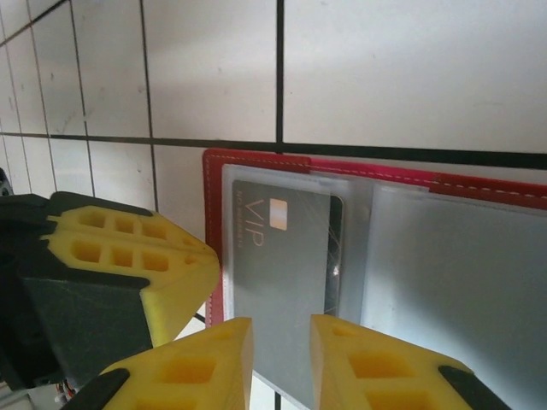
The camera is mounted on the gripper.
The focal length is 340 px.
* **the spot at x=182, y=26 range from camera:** 16.1cm
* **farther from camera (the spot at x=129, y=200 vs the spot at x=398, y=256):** the spot at x=129, y=200
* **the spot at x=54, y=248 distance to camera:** 11.3cm
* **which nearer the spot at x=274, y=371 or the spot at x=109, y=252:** the spot at x=109, y=252
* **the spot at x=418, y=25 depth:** 9.3cm
